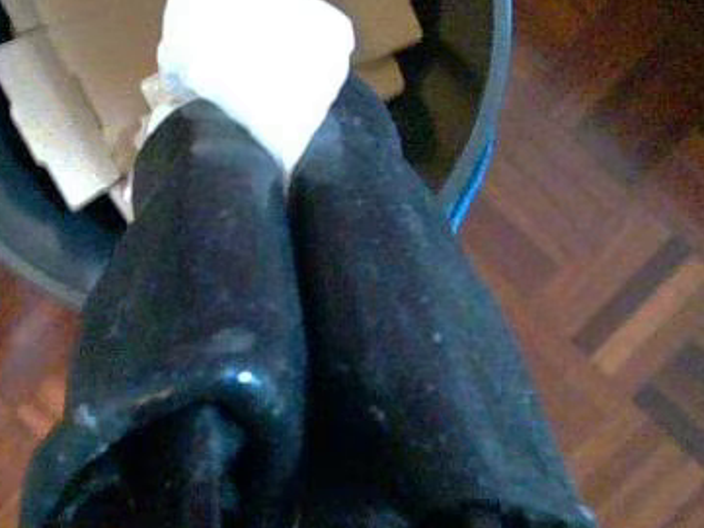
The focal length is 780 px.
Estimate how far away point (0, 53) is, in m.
0.484
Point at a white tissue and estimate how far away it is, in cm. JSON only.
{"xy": [258, 47], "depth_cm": 7.7}
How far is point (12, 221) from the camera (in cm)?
45.2
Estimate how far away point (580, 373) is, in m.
0.665
